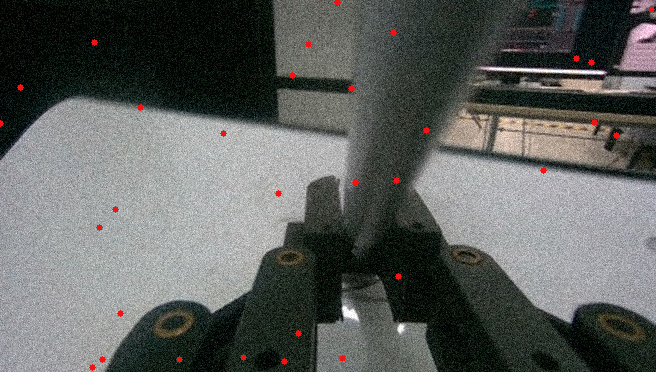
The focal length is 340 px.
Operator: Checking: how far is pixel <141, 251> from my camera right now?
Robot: 15.4cm
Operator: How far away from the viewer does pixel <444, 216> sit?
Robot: 12.1cm
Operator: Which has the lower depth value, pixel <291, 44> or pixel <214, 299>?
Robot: Pixel <214, 299>
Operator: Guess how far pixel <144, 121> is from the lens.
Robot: 20.5cm
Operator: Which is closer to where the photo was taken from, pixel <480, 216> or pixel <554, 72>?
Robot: Pixel <480, 216>
